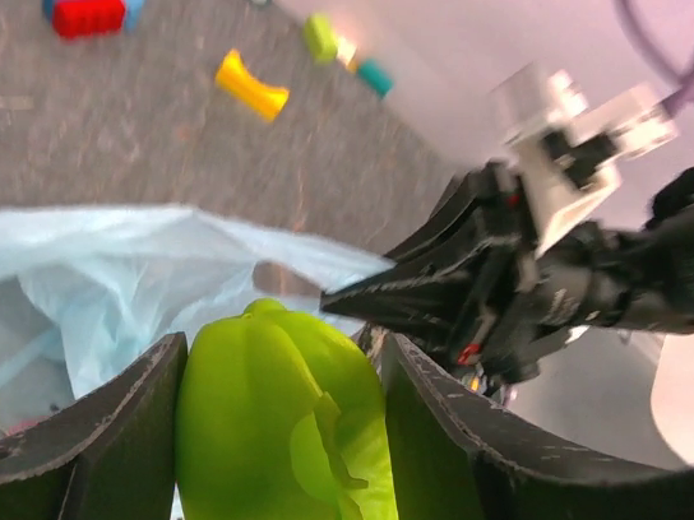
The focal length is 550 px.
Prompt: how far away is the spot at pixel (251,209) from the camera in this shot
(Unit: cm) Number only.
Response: 54.5

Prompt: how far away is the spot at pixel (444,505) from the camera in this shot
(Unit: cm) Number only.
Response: 8.6

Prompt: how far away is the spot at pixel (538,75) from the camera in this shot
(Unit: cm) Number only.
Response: 24.9

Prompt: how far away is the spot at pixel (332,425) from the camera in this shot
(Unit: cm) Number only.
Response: 11.7

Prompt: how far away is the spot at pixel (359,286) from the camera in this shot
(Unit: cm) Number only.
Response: 32.4

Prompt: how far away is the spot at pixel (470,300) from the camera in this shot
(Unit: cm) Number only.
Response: 30.3

